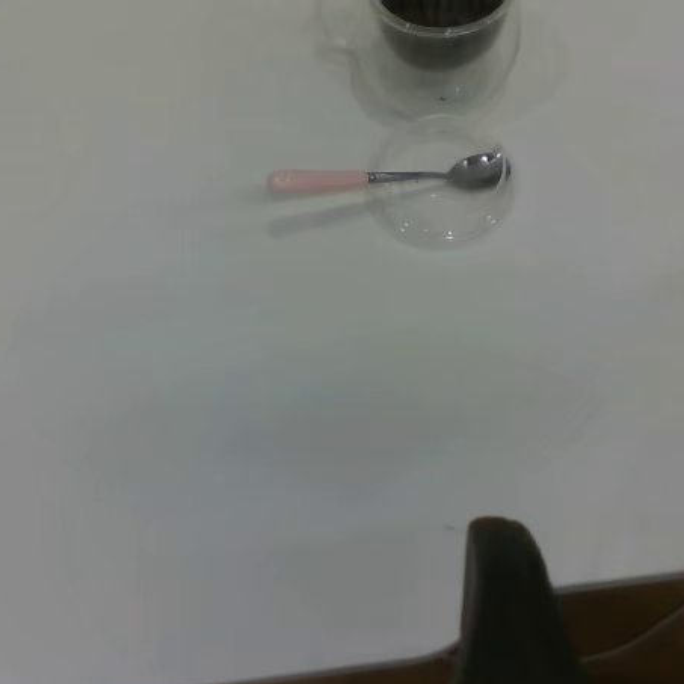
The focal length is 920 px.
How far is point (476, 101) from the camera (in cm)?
58.2
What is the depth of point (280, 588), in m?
0.455
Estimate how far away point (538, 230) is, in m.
0.538
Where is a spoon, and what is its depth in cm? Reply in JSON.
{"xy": [477, 172], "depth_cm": 55.1}
